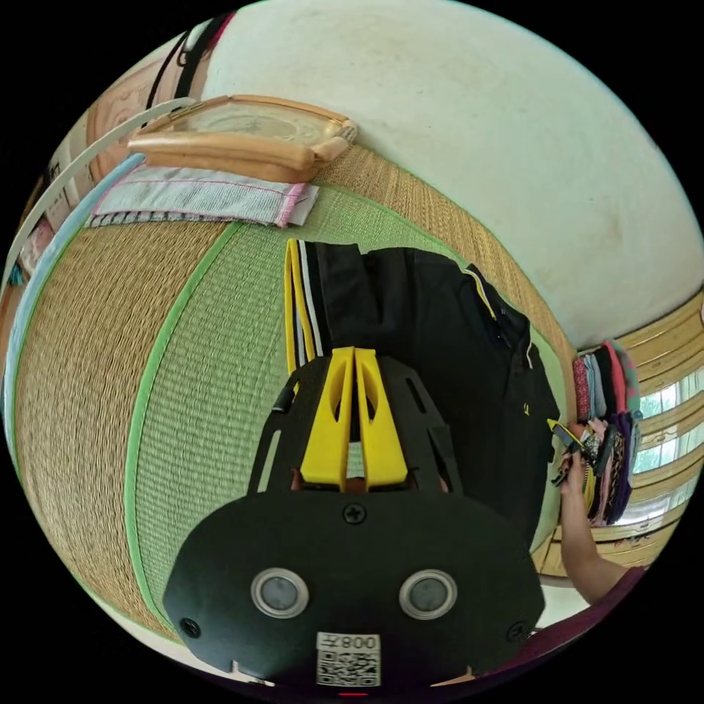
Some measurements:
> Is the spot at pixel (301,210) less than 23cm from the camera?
No
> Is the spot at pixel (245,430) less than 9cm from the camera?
No
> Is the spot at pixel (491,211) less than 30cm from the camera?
No
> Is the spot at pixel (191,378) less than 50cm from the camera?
Yes
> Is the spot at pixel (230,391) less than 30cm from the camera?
Yes
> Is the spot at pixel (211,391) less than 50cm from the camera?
Yes
